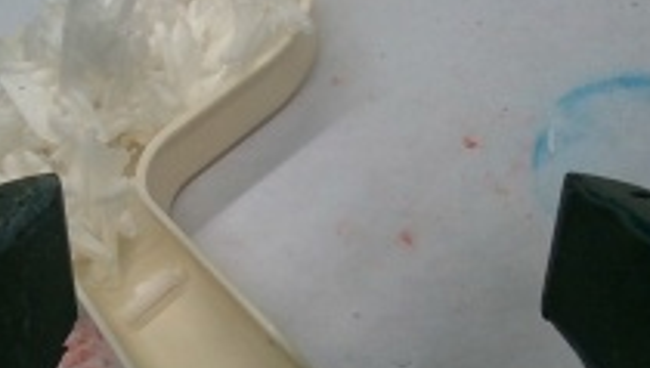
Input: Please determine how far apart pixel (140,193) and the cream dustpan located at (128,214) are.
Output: 7 mm
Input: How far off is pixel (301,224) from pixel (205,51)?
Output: 50 mm
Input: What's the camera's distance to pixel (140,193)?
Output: 148 mm
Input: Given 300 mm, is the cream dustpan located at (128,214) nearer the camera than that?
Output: Yep
